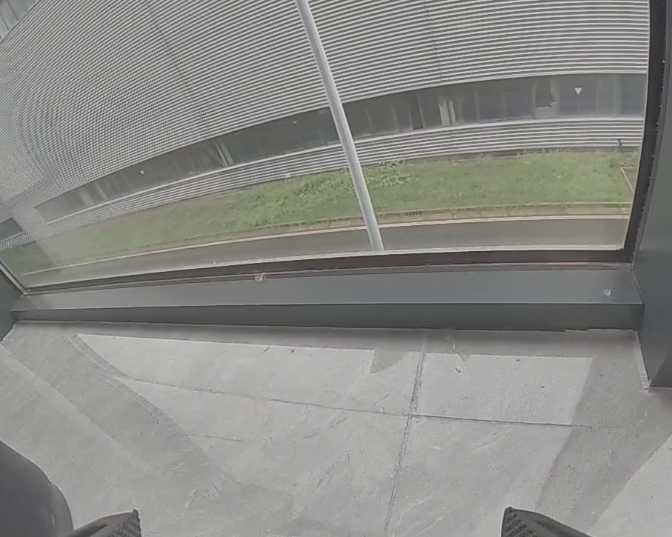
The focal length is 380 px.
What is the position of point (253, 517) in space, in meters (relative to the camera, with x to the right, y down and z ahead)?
(-0.086, 0.262, 0.351)

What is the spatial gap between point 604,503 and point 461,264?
12.73 inches

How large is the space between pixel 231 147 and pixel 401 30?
25.8 centimetres

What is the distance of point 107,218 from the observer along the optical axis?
2.145 ft

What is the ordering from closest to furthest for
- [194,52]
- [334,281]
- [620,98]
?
[620,98] < [194,52] < [334,281]

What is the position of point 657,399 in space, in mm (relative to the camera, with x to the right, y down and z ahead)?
(341, 124, 321)

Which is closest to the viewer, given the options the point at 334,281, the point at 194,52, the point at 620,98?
the point at 620,98

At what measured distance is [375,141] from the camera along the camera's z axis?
444 mm

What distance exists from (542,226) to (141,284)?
2.320 feet

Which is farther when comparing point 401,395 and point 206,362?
point 206,362

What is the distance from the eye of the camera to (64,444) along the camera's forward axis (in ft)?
1.664

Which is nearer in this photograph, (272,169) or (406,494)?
(406,494)

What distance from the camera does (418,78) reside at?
0.384 meters

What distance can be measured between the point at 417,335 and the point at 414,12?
1.194 feet

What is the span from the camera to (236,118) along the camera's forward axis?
0.468 m

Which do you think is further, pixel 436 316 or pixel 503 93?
pixel 436 316

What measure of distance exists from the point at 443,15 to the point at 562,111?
15.2cm

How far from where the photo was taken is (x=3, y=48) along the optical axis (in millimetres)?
443

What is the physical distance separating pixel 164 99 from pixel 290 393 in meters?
0.420

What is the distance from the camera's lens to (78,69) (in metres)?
0.457

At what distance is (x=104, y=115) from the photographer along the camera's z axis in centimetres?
50.1

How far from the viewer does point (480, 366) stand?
42.5 centimetres

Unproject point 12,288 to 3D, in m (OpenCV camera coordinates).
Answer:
(-0.960, 0.029, 0.928)
